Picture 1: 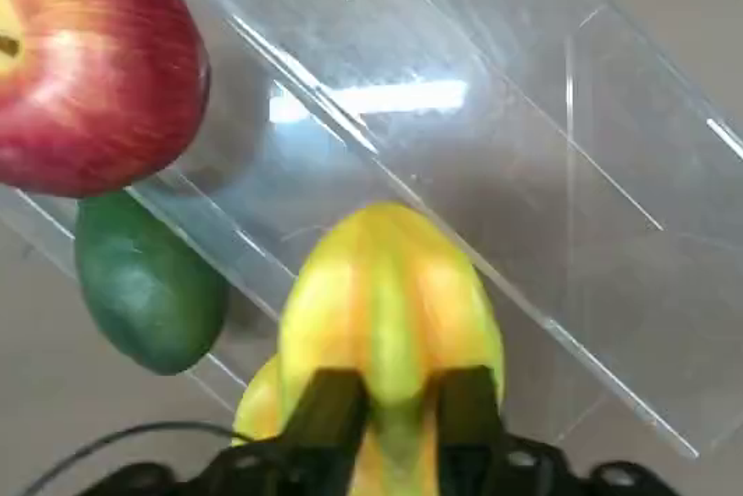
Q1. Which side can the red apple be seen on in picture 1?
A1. left

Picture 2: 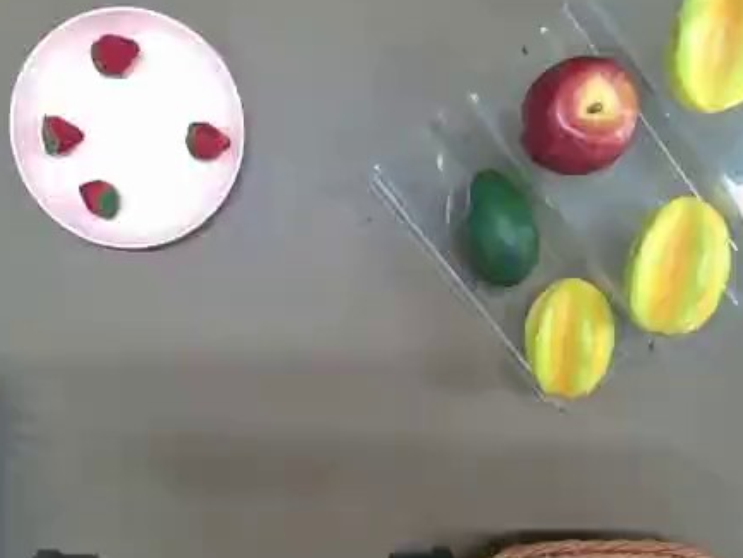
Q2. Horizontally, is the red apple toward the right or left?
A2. right

